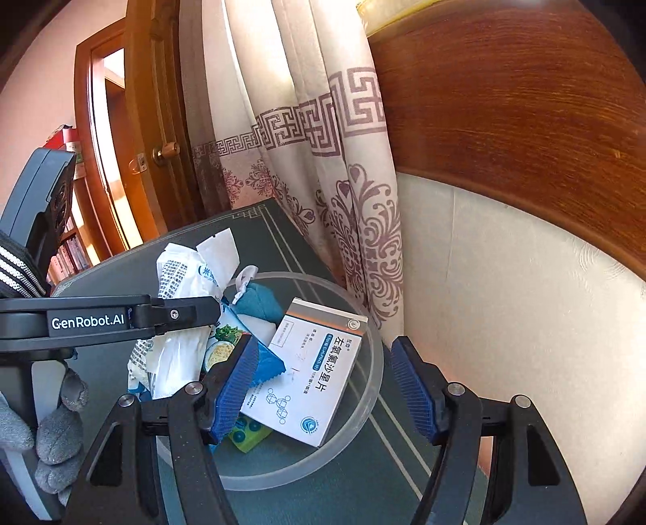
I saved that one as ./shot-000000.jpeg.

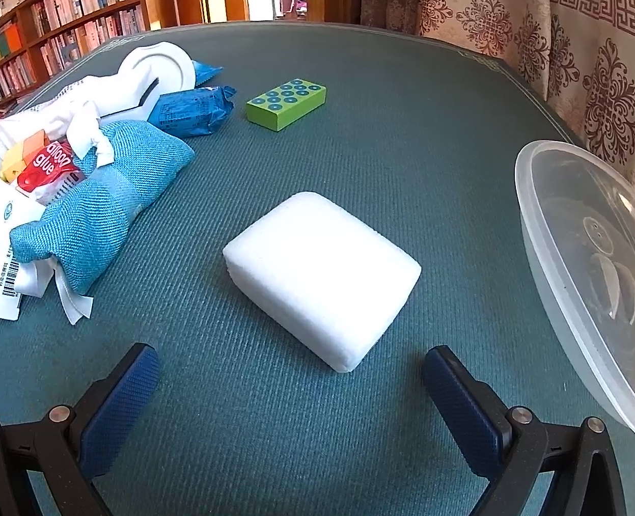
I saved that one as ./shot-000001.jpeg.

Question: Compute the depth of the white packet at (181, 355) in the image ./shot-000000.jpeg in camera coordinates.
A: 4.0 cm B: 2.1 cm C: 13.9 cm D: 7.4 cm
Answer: C

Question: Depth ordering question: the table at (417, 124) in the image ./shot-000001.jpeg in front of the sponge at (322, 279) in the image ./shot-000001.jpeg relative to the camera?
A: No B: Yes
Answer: A

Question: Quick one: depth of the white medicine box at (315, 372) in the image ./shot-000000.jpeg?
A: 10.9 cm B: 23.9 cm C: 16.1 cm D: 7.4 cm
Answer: C

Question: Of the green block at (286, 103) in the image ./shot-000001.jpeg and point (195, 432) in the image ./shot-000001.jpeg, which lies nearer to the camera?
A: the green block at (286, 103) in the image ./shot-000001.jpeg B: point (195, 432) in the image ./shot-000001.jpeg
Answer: B

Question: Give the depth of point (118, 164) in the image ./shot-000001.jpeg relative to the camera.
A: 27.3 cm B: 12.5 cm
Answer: B

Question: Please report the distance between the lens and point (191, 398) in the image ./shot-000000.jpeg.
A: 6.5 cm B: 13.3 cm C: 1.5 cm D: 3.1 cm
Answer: A

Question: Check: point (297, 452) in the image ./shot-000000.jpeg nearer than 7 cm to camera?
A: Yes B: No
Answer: B

